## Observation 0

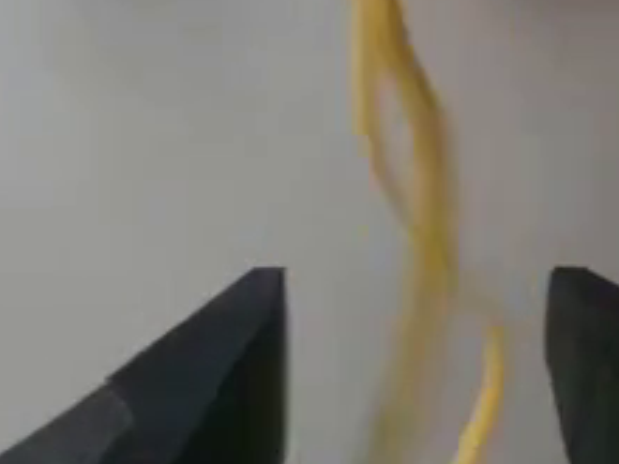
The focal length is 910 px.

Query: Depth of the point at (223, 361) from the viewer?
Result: Somewhere near 8.1 centimetres.
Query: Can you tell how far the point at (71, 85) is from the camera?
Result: Around 34.5 centimetres.
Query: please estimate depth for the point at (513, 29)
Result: Looks like 35.2 centimetres.
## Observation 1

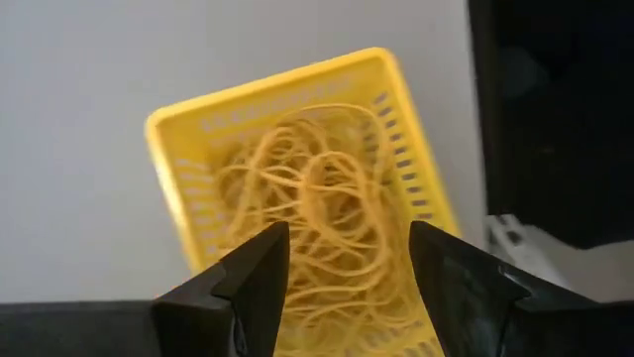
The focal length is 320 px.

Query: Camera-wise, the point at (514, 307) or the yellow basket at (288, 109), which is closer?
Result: Looks like the point at (514, 307).
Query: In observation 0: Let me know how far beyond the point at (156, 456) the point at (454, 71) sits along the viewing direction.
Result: 26.9 centimetres.
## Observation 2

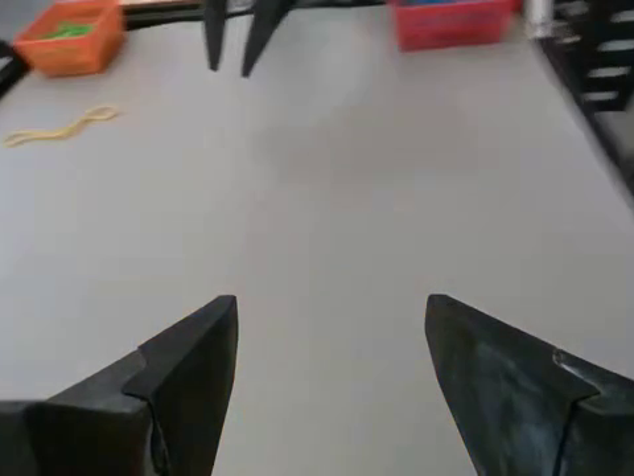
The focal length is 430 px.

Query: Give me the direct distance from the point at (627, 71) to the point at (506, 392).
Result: Around 80.1 centimetres, point to point.
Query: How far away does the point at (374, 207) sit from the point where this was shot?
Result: The camera is 38.6 centimetres from the point at (374, 207).
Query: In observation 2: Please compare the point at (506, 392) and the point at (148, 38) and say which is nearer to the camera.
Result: The point at (506, 392) is nearer the lens.
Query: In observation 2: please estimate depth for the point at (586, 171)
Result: About 39.9 centimetres.
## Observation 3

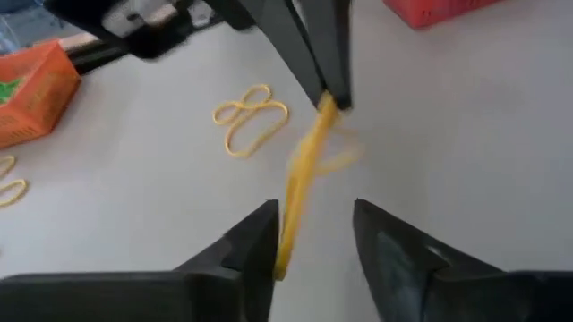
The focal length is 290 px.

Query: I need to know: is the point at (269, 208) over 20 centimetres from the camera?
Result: no
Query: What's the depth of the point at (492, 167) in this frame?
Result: Approximately 18.0 centimetres.
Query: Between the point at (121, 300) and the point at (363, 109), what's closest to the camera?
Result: It's the point at (121, 300).
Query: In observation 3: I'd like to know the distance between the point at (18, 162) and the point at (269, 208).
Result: It comes to 38.2 centimetres.
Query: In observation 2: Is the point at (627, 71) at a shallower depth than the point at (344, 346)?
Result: no
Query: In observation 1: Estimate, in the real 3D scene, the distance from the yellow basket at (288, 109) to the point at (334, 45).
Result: ~7.4 centimetres
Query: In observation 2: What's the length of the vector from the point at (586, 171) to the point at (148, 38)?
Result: About 62.9 centimetres.
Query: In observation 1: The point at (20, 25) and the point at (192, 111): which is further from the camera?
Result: That's the point at (20, 25).
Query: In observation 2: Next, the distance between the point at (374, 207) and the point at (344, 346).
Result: Just about 13.8 centimetres.
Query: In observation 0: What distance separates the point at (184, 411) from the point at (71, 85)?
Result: Around 29.4 centimetres.
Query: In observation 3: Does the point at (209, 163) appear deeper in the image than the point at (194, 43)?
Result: no
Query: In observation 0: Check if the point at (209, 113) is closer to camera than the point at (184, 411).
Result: no
